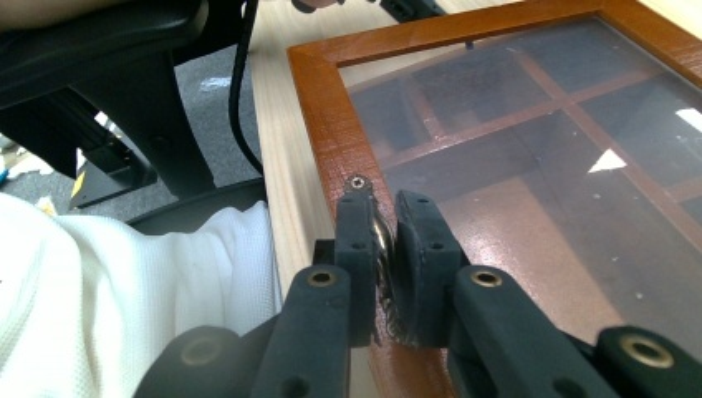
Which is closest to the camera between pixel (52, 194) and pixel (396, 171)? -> Pixel (396, 171).
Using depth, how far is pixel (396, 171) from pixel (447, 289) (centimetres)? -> About 10.4 cm.
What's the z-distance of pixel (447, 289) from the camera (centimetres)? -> About 7.7 cm.
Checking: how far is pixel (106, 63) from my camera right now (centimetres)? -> About 32.0 cm.
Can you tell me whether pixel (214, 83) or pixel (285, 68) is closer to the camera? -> Pixel (285, 68).
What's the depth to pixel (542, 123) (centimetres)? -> About 18.4 cm.
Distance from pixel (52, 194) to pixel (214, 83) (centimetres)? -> About 83.1 cm.
